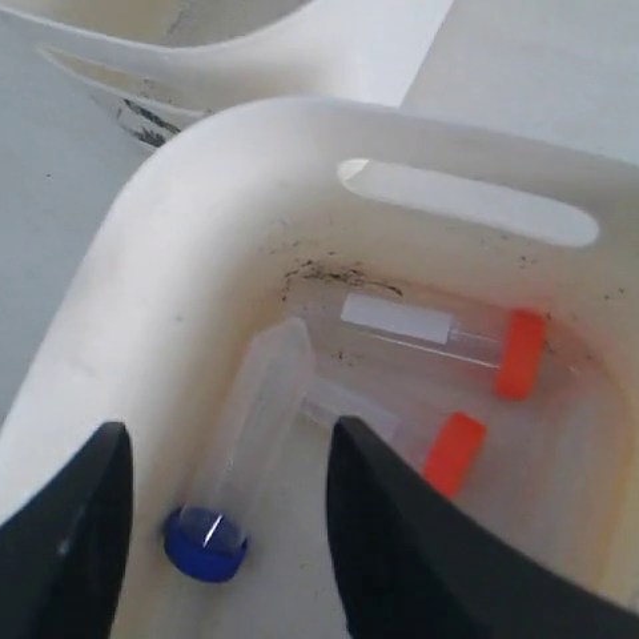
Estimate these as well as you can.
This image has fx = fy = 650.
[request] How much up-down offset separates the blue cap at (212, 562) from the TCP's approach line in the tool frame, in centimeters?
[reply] down by 13.0 cm
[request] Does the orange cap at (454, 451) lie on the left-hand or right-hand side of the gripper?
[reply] right
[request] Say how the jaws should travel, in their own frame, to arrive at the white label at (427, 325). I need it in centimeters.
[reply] right by 8.7 cm / down by 4.1 cm / forward by 16.0 cm
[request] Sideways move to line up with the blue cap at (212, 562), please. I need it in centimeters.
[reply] left by 0.6 cm
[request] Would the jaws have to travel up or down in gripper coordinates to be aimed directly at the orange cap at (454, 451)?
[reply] down
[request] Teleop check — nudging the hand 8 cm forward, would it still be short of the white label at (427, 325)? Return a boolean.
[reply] true
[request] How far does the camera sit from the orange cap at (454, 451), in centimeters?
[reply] 25.9 cm
